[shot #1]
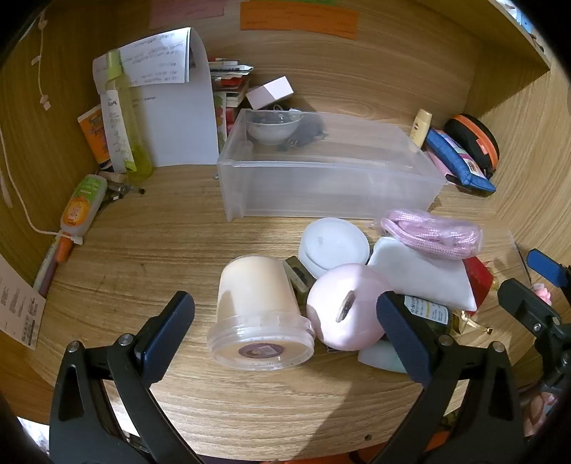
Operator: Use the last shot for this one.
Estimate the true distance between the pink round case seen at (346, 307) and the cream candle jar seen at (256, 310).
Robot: 0.054 m.
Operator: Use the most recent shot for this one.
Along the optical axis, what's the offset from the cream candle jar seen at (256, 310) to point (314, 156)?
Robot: 0.234 m.
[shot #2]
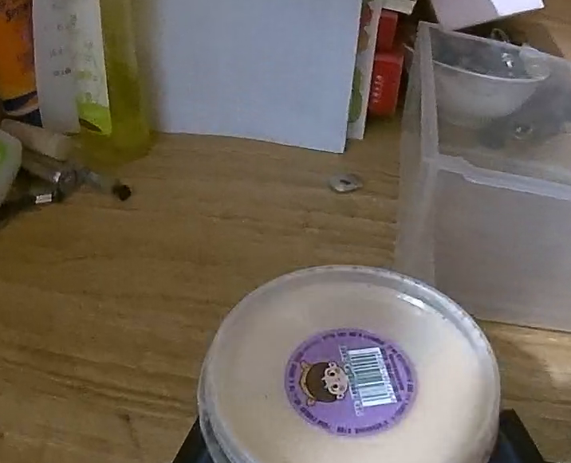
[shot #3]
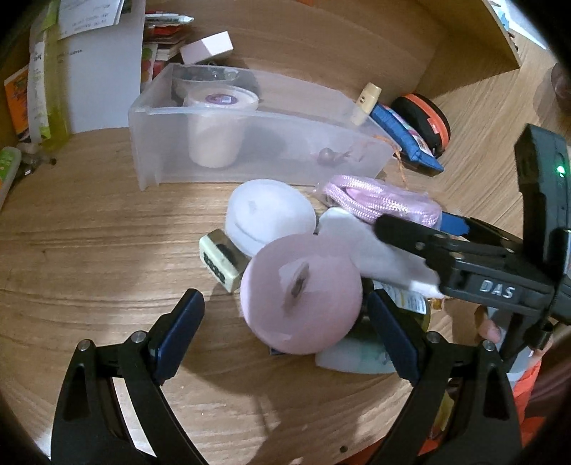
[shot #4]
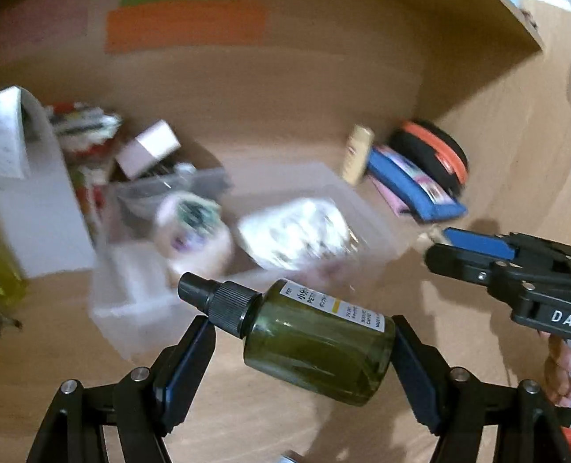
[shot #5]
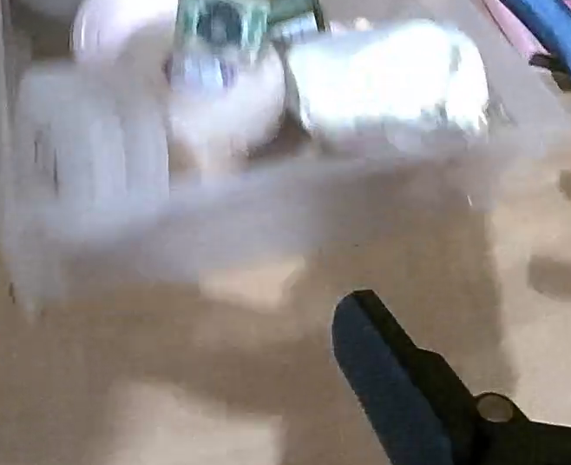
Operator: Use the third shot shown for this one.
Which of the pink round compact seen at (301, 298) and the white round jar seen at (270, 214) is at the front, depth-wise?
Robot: The pink round compact.
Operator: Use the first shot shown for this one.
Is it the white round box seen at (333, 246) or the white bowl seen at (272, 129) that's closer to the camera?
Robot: The white round box.
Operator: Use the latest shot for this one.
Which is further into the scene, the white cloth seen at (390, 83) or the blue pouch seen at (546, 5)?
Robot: The blue pouch.
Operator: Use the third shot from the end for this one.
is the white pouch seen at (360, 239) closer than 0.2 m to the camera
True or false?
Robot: True.
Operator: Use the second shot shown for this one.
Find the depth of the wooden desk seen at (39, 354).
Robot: 0.181 m.
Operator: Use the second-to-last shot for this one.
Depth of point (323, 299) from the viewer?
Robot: 0.101 m.
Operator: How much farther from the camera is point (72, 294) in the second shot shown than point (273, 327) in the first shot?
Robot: 0.100 m.
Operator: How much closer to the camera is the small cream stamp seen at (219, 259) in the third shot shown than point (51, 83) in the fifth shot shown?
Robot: 0.032 m.
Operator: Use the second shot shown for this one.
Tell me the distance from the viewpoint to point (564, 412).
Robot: 0.157 m.
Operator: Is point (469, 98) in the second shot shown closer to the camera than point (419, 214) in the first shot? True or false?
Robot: False.
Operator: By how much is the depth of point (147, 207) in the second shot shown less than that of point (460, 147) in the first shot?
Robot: 0.065 m.
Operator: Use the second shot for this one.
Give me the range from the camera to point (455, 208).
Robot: 0.151 m.
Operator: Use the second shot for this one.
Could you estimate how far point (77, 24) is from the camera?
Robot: 0.232 m.
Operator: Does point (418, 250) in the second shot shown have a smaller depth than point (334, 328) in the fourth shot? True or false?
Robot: False.
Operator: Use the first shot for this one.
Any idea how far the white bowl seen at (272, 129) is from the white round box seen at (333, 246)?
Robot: 0.221 m.
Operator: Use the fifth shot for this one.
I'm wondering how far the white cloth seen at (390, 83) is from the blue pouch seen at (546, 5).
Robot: 0.253 m.
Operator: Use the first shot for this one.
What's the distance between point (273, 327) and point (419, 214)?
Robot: 0.183 m.
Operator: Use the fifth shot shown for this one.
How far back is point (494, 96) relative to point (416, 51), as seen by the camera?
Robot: 0.066 m.
